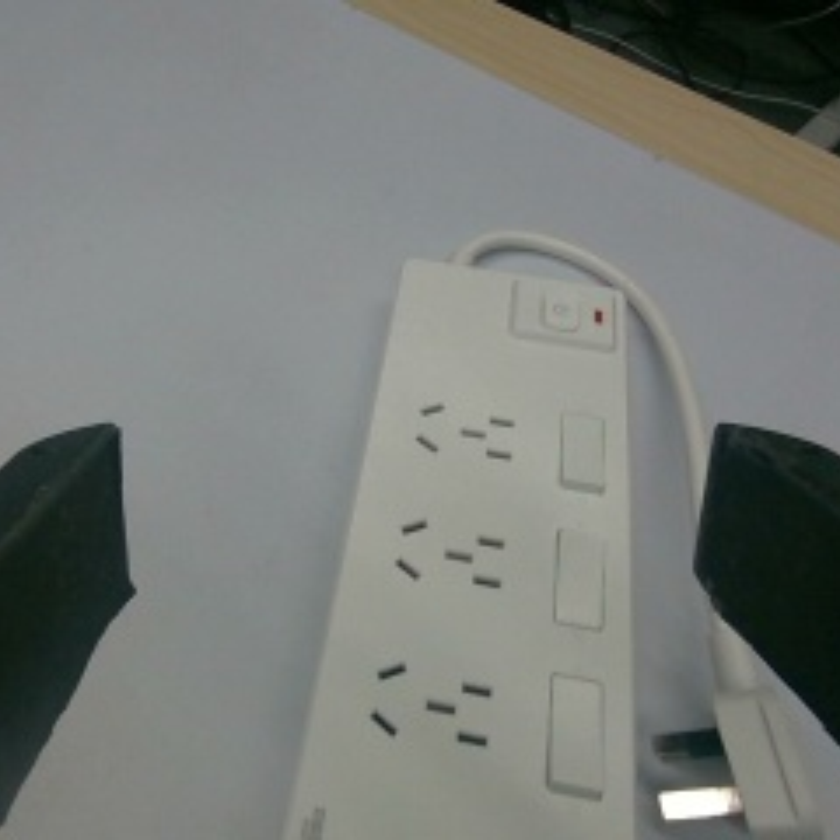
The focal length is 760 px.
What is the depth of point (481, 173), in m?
0.362
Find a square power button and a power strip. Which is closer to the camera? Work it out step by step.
Square power button: at (561, 313), depth ~ 27.9 cm
Power strip: at (470, 726), depth ~ 19.9 cm
Compare the depths: 19.9 < 27.9
Closer: power strip
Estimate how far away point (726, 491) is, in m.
0.092
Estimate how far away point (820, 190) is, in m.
0.390
